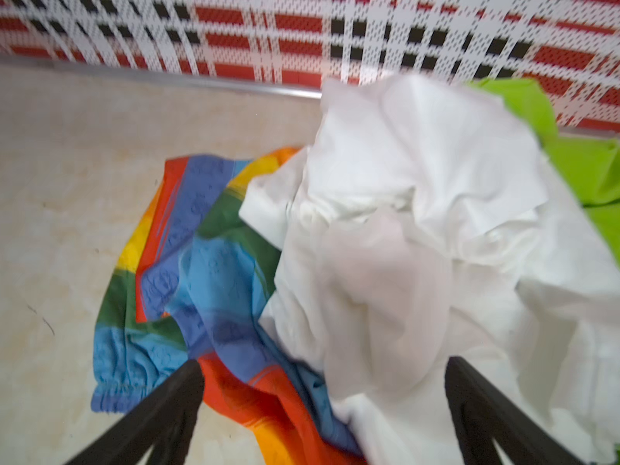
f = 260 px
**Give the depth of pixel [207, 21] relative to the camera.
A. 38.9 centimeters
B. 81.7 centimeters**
A

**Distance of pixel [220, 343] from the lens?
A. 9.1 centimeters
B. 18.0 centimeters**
B

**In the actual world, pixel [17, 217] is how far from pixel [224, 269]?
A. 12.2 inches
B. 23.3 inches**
A

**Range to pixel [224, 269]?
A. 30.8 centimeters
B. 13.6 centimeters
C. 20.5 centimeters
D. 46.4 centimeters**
C

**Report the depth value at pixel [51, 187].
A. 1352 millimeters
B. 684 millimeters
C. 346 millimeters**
C

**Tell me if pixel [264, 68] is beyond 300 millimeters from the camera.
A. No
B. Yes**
B

